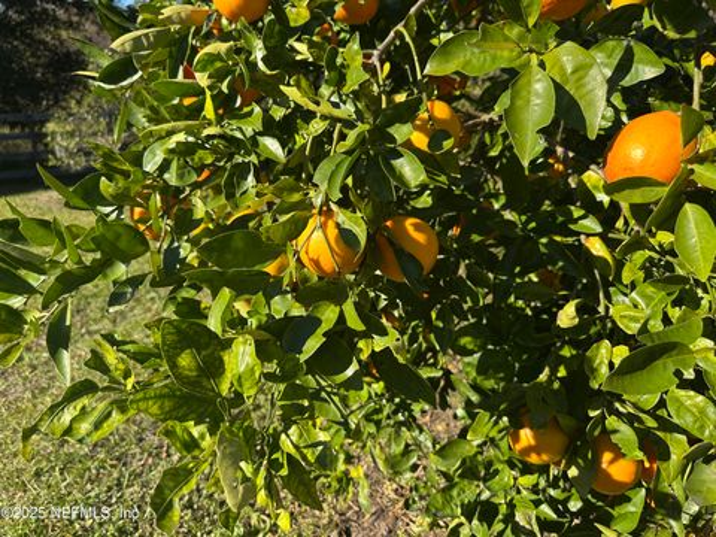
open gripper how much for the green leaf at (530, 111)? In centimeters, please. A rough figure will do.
The physical width of the green leaf at (530, 111) comes out to 4 centimeters.
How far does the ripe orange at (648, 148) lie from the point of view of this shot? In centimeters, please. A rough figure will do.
The range from the camera to the ripe orange at (648, 148) is 92 centimeters.
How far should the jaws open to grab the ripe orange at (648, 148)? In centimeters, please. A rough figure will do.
The width of the ripe orange at (648, 148) is 7 centimeters.
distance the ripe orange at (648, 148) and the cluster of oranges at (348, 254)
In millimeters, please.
The distance separating the ripe orange at (648, 148) and the cluster of oranges at (348, 254) is roughly 310 millimeters.
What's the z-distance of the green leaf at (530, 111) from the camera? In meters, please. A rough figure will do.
The green leaf at (530, 111) sits 0.81 meters from the camera.
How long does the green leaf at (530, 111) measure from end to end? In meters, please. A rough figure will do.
The maximum extent of the green leaf at (530, 111) is roughly 0.09 meters.
